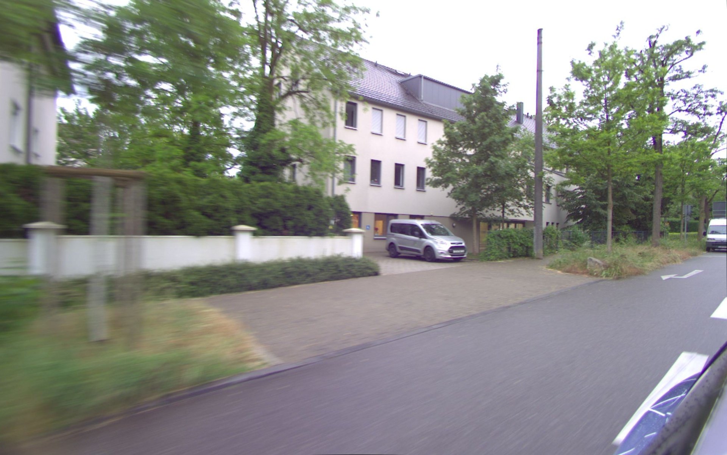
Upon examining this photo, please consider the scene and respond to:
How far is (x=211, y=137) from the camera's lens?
16.5 metres

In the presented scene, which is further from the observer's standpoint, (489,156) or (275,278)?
(489,156)

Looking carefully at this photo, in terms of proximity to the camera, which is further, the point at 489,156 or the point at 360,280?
the point at 489,156

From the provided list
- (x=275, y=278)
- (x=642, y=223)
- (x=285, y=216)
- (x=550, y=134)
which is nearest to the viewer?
(x=275, y=278)

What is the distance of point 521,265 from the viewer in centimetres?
1417

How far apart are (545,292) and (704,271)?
380 inches

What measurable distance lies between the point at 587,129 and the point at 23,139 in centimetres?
1982

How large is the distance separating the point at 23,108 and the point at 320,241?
33.8 ft

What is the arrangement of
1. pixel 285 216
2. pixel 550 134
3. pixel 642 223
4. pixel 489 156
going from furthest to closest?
pixel 642 223 > pixel 489 156 > pixel 550 134 > pixel 285 216

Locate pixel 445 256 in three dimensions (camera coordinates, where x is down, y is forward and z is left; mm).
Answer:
(1307, 15511, -3561)

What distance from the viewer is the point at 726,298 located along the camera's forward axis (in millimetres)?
8320

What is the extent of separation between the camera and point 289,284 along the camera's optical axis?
29.9 feet

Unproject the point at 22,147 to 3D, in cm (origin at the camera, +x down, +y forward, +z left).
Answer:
(-231, 1191, 1064)

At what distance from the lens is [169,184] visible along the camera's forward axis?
8344 millimetres

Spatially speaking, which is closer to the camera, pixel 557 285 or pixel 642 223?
pixel 557 285

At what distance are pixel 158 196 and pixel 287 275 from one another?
10.9ft

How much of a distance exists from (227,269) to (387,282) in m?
3.94

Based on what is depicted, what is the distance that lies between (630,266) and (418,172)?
44.3ft

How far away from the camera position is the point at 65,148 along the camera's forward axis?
21.2m

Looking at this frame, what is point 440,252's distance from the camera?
15.6m

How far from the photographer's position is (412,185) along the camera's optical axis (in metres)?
22.5

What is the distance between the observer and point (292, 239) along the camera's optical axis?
34.1 ft

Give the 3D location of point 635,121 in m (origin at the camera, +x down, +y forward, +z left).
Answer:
(-3.95, 15.12, -11.13)
